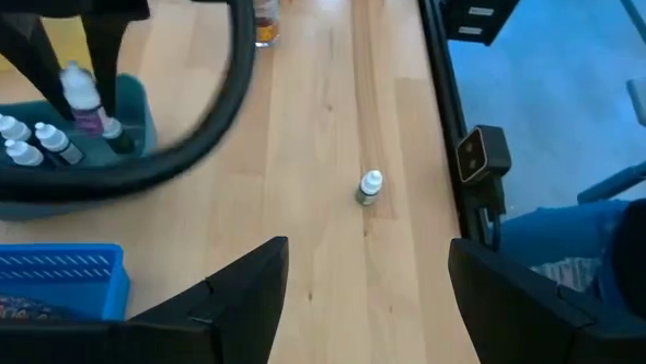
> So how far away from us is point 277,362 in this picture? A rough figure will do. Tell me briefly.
It's roughly 27 cm from the lens.
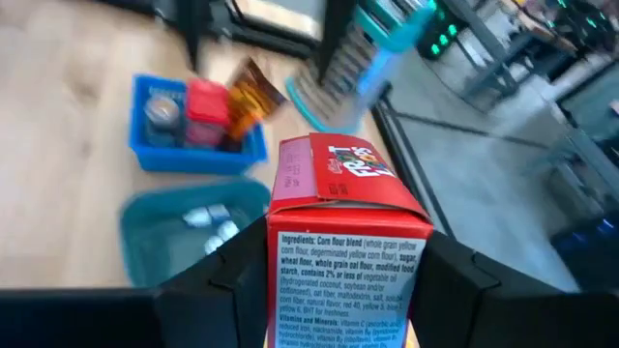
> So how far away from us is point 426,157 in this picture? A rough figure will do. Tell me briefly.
It's roughly 228 cm from the lens.
